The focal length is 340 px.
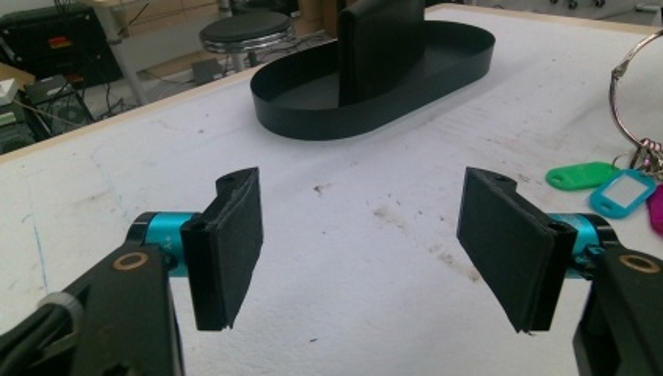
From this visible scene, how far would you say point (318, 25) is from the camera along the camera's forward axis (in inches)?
102.33

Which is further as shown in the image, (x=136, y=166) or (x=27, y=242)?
(x=136, y=166)

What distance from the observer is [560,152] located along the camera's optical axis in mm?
254

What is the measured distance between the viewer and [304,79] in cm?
39.7

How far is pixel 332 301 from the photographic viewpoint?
0.565 feet

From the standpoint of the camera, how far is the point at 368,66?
0.993 ft

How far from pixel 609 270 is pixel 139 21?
2121 millimetres

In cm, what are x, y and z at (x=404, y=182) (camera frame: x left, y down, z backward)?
(-5.3, -0.3, -24.2)

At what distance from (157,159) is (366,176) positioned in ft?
0.609

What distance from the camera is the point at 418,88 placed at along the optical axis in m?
0.312

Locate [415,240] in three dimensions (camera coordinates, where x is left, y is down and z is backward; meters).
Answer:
(-0.050, 0.032, -0.199)

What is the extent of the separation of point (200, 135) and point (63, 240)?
141 millimetres

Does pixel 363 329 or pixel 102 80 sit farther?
pixel 102 80

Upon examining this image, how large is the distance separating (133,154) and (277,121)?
0.136 metres

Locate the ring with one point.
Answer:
(624,71)

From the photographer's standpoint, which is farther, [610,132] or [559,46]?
[559,46]

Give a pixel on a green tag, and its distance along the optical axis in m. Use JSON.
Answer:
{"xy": [584, 173], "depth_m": 0.226}

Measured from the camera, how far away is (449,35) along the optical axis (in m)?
0.438

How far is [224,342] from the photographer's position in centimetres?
16.0
